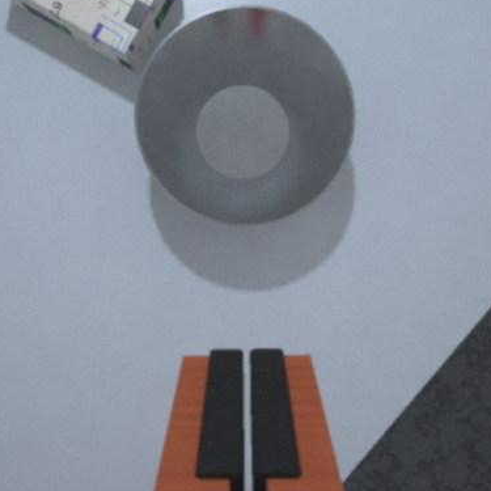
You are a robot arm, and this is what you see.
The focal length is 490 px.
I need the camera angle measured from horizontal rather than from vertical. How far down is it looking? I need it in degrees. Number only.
88
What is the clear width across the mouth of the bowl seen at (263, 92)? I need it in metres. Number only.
0.17
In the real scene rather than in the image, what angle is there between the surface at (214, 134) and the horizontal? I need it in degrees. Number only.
0
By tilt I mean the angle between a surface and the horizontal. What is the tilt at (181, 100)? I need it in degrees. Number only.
52
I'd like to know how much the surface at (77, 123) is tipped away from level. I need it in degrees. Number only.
0
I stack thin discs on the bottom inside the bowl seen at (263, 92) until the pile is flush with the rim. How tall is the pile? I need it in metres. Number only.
0.06
